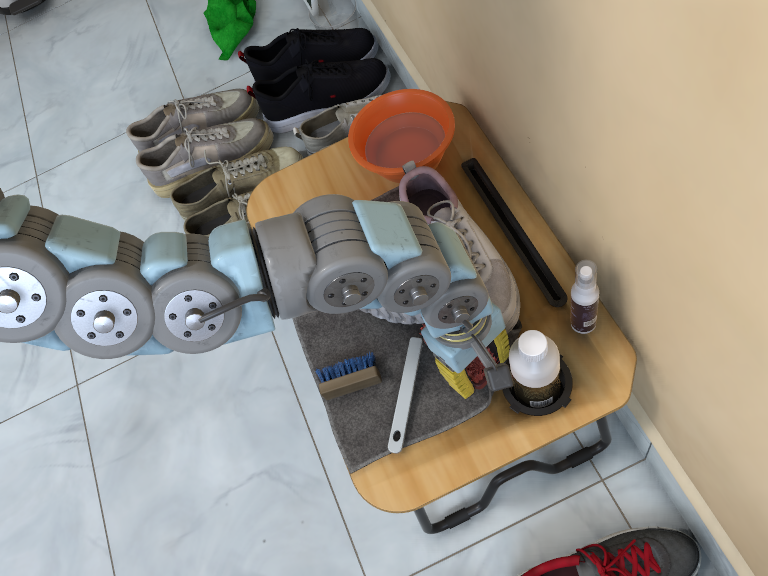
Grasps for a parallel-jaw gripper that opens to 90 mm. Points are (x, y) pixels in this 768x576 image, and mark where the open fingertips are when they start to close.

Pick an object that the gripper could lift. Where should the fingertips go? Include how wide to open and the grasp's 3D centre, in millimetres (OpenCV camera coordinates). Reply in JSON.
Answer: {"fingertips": [[393, 394], [422, 399]], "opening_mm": 40, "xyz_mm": [31, 146, 940]}

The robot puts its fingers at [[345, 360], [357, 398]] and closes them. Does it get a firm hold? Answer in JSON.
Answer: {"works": true}

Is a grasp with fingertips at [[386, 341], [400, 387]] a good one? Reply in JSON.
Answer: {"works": false, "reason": "misses"}

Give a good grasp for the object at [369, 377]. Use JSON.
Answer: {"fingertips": [[350, 355], [363, 400]]}

